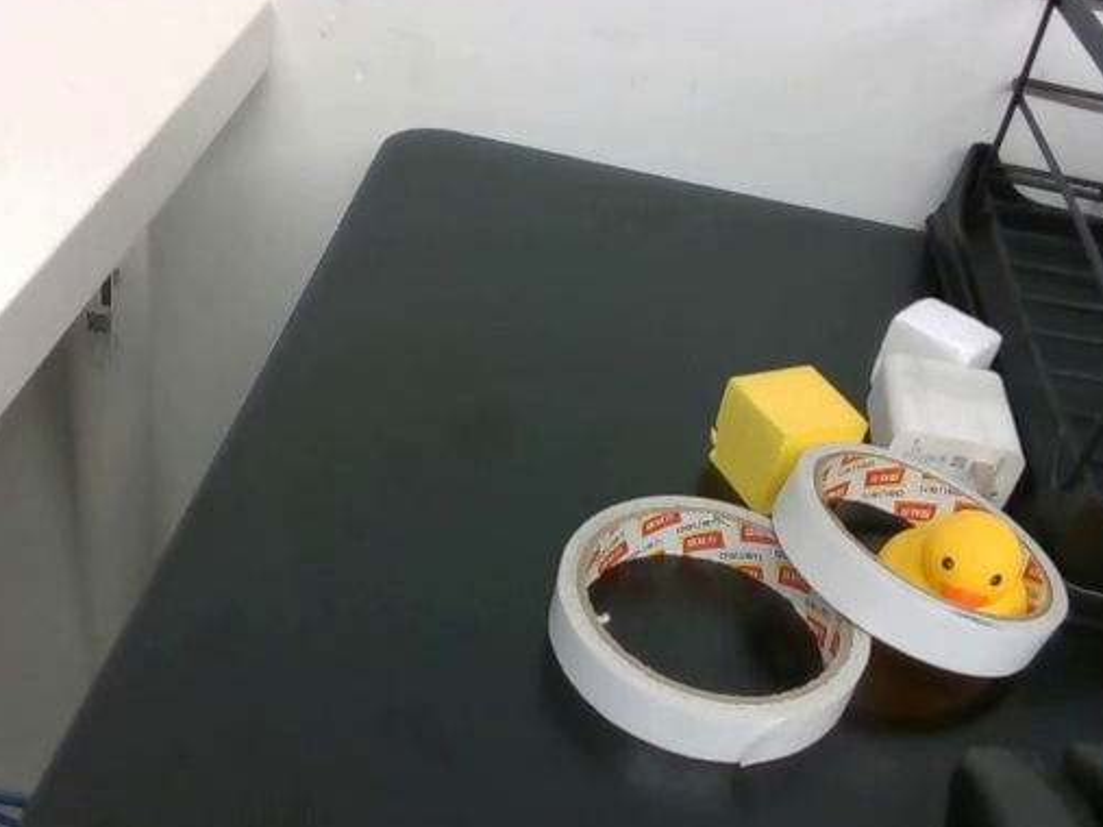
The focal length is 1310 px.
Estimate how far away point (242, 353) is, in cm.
79.0
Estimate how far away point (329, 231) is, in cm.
73.5
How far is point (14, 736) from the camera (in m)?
1.11
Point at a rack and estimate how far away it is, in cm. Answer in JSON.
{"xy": [1097, 275], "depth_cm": 57.9}
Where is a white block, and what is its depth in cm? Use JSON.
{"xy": [938, 412], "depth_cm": 47.8}
